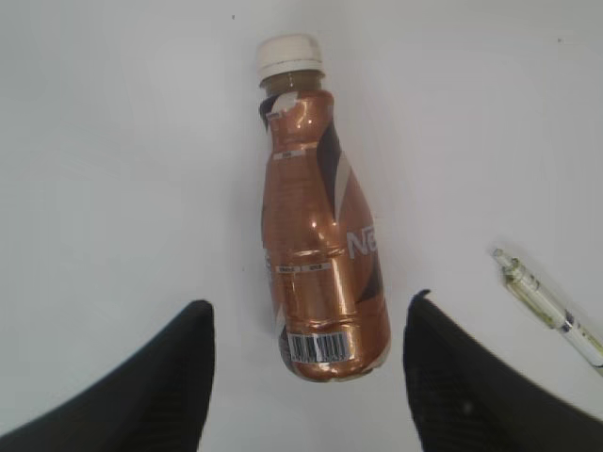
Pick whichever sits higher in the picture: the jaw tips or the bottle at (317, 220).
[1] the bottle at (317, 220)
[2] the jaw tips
1
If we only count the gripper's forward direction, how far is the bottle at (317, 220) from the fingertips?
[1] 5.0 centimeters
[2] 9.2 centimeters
2
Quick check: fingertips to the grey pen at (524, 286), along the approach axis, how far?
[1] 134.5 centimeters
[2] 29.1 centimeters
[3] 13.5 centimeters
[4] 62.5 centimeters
3
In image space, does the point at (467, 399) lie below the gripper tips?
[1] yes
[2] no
1
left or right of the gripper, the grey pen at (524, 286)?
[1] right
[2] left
1
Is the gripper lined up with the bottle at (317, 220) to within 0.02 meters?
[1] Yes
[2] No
1
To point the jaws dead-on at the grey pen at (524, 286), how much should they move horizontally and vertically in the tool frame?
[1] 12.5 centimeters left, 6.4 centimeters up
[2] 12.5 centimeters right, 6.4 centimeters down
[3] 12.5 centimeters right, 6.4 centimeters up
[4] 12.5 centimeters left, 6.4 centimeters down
2
